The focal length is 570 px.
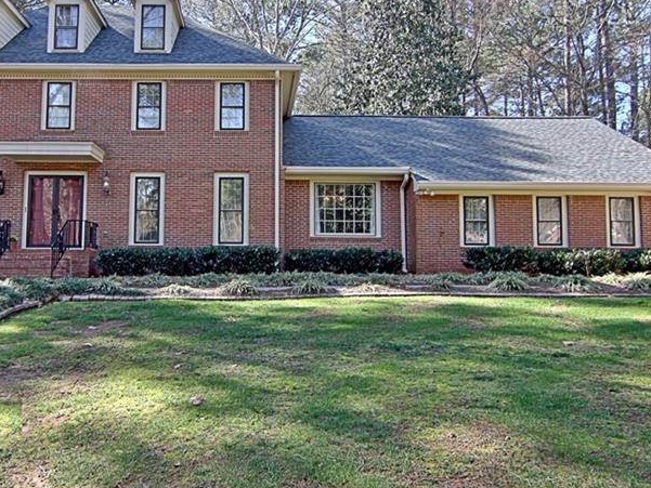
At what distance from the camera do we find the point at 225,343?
579cm

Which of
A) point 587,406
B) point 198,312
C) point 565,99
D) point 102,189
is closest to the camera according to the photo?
point 587,406

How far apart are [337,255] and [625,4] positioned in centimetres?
2036

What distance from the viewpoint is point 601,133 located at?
58.7 ft

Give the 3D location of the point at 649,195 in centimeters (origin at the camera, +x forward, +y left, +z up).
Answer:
(1527, -788, 124)

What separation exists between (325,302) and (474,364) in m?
3.68

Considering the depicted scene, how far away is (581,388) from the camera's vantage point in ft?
15.2

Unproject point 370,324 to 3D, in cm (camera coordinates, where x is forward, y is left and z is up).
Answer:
(689, -50, -93)

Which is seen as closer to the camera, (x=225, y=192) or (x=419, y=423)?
(x=419, y=423)

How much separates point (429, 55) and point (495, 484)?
23030 millimetres

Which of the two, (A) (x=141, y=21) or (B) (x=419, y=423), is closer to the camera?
(B) (x=419, y=423)

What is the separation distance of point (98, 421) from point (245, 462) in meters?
1.18

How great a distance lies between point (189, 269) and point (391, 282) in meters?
4.66

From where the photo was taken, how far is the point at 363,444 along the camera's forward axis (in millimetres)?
3525

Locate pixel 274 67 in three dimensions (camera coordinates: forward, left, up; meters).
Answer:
(13.67, 1.26, 4.30)

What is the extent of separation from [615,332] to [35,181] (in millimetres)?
12490

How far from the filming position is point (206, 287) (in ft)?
33.2

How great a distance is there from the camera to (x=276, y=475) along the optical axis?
3116mm

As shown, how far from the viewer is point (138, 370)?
4834mm

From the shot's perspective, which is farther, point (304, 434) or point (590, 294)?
point (590, 294)

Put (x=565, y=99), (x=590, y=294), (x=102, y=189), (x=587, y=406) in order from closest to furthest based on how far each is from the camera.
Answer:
1. (x=587, y=406)
2. (x=590, y=294)
3. (x=102, y=189)
4. (x=565, y=99)

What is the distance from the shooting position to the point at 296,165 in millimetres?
14566

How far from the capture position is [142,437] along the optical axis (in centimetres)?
351
